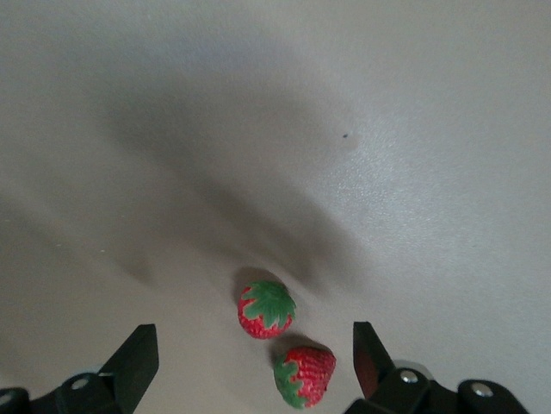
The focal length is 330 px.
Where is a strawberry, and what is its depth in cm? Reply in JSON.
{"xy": [303, 371], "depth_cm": 18.1}
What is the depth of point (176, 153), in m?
0.18
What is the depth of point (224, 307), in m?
0.20
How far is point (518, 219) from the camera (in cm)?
17.8
